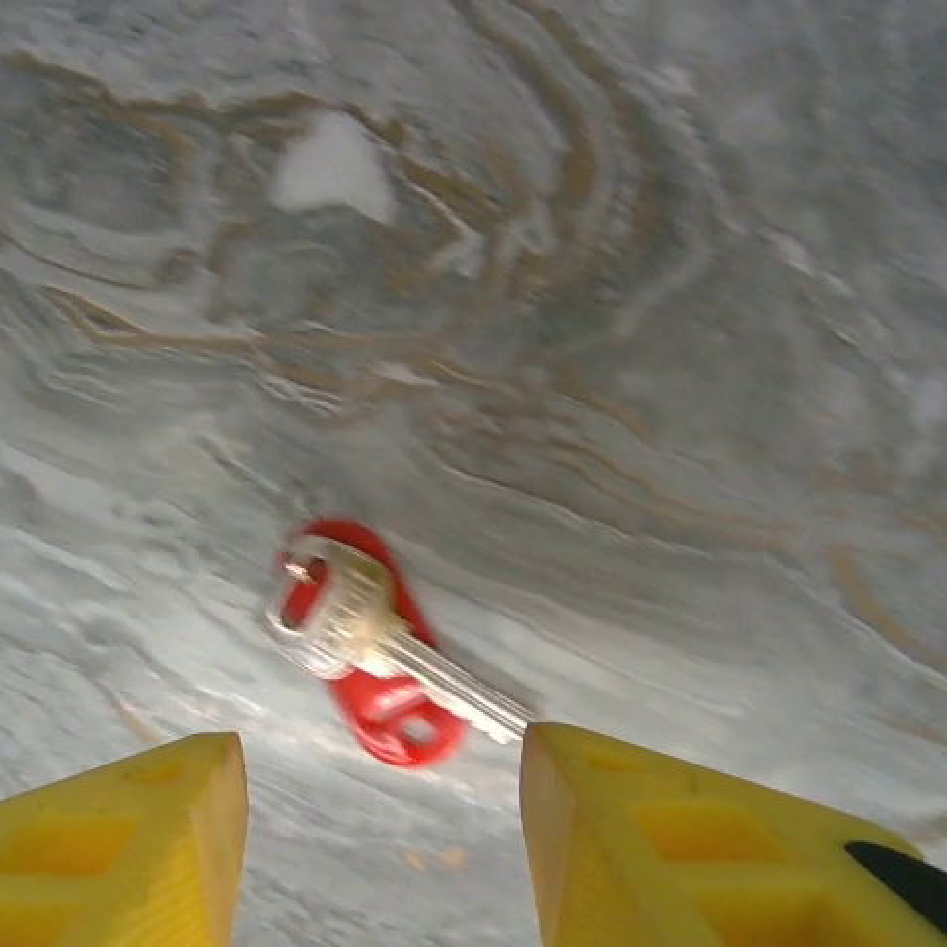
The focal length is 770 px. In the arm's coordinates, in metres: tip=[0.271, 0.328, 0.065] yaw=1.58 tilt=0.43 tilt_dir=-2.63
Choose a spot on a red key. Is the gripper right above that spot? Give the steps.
Red key: at (405, 730)
Where the gripper would land: (438, 653)
Offset right in the picture: about -0.006 m
Offset up in the picture: about -0.015 m
Picture right, in the arm's axes = (cos(yaw), sin(yaw)) = (cos(1.58), sin(1.58)) = (-0.009, 1.000)
Picture up, in the arm's axes = (-sin(yaw), cos(yaw)) = (-1.000, -0.009)
Move = offset right * picture right + offset up * picture up = -0.006 * (-0.009, 1.000) + (-0.015) * (-1.000, -0.009) = (0.015, -0.006) m
Goal = tip + move = (0.271, 0.328) + (0.015, -0.006) = (0.286, 0.322) m
Distance to move = sqrt(0.015^2 + (-0.006)^2) = 0.016 m
Lined up (within 0.02 m)? 0.016 < 0.02, so yes
